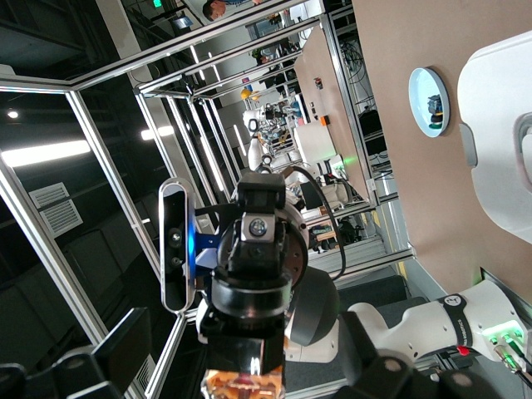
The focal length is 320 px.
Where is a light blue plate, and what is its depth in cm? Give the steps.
Position in the image: (426, 83)
Edges: (423, 68), (435, 136)
Apparent span = sqrt((435 - 423)^2 + (136 - 68)^2) = 69 px
True span ≈ 18.3 cm
Distance = focal length * true span / apparent span = 320 * 18.3 / 69 = 84.9 cm
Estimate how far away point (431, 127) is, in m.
0.877
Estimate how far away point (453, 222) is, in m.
0.956
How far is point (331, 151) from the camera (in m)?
2.763
